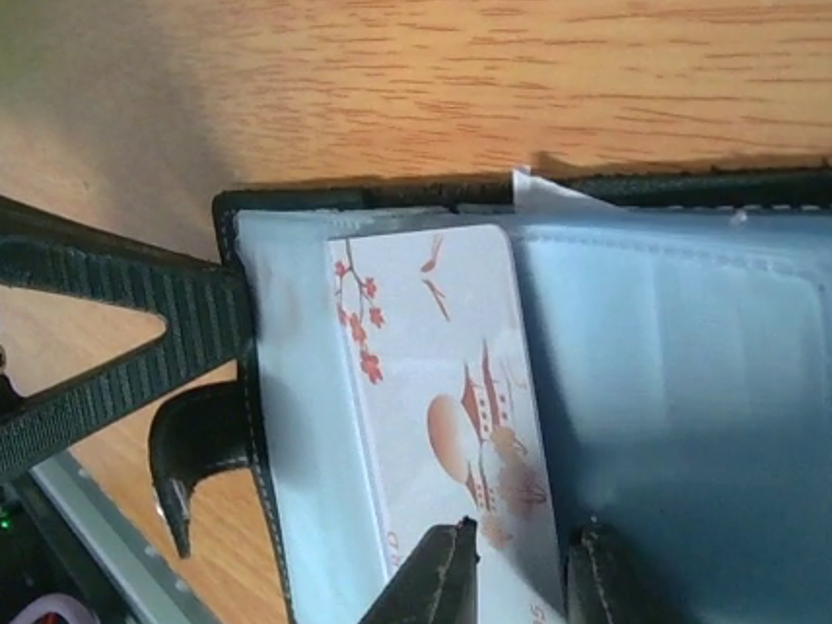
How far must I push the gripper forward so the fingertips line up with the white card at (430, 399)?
Around 1.8 centimetres forward.

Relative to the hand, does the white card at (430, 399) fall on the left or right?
It's left for the white card at (430, 399).

